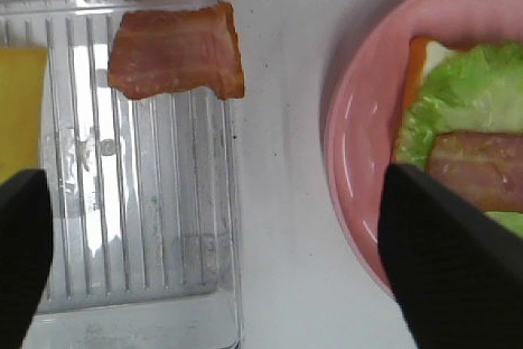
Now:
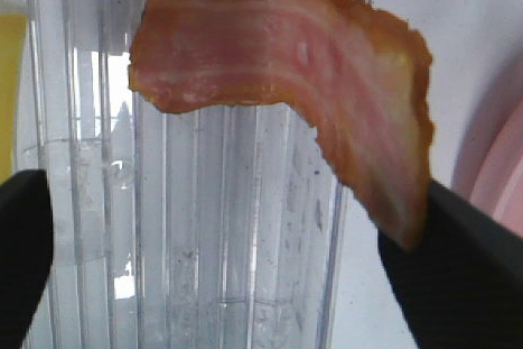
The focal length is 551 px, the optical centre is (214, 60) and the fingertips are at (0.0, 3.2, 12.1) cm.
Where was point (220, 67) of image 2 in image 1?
[161, 70]
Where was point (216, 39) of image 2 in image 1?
[158, 53]
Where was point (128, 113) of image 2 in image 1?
[109, 107]
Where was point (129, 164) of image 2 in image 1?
[112, 140]
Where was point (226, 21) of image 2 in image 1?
[162, 42]
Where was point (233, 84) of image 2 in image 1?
[170, 79]
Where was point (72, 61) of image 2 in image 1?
[74, 76]
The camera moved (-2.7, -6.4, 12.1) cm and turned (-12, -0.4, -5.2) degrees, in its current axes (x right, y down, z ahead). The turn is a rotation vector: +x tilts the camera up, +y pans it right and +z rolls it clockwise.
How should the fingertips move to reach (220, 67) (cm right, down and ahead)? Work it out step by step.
Match in image 1: (161, 70)
Lens distortion: small
With the camera's turn undone = (161, 70) rotated by (12, 0.4, 5.2) degrees = (169, -51)
Disparity in y = -51 − 67 = -118 px
Pixels from centre = -51 − 60 = -111 px
Depth = (focal length × move down − pixels from centre × move ahead) / disparity = (551 × (-6.4) − (-111) × 12.1) / (-118) = (-3526.4 − (-1343.1)) / (-118) = -2183.3 / (-118) = 18.5 cm
Right of the camera = (x − centre x) × depth / focal length = (220 − 214) × 18.5 / 551 = 0.2 cm
Down from the camera = (y − centre y) × depth / focal length = (67 − 60) × 18.5 / 551 = 0.2 cm
From the fingertips = (right, down, depth) − fingertips = (0.2, 0.2, 18.5) − (0.0, 3.2, 12.1) = (0.2, -3.0, 6.4) cm
Would closing now pinch that exact spot? no
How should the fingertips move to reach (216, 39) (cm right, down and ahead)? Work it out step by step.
Match in image 1: (158, 53)
Lens distortion: small
With the camera's turn undone = (158, 53) rotated by (12, 0.4, 5.2) degrees = (167, -69)
Disparity in y = -69 − 39 = -108 px
Pixels from centre = -69 − 60 = -129 px
Depth = (focal length × move down − pixels from centre × move ahead) / disparity = (551 × (-6.4) − (-129) × 12.1) / (-108) = (-3526.4 − (-1560.9)) / (-108) = -1965.5 / (-108) = 18.2 cm
Right of the camera = (x − centre x) × depth / focal length = (216 − 214) × 18.2 / 551 = 0.1 cm
Down from the camera = (y − centre y) × depth / focal length = (39 − 60) × 18.2 / 551 = -0.7 cm
From the fingertips = (right, down, depth) − fingertips = (0.1, -0.7, 18.2) − (0.0, 3.2, 12.1) = (0.1, -3.9, 6.1) cm
Would closing now pinch that exact spot? no
